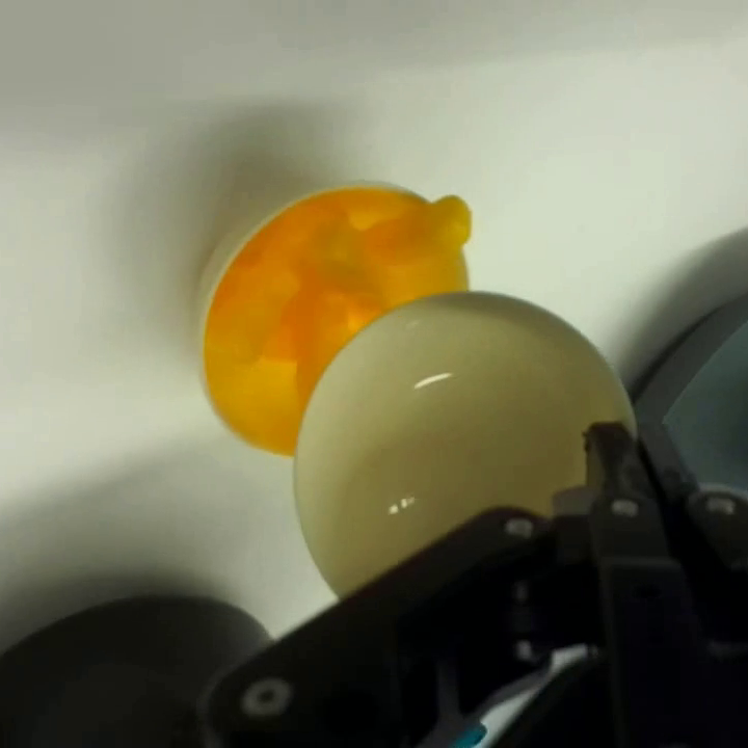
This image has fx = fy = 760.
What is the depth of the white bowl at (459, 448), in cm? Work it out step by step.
Real span: about 7.8 cm
Edges: (294, 483), (604, 358)
Apparent span = sqrt((604 - 294)^2 + (483 - 358)^2) = 334 px
Depth = focal length * real span / apparent span = 760 * 7.8 / 334 = 17.7 cm
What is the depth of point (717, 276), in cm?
38.8
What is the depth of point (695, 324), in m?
0.396
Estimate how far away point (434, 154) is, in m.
0.251
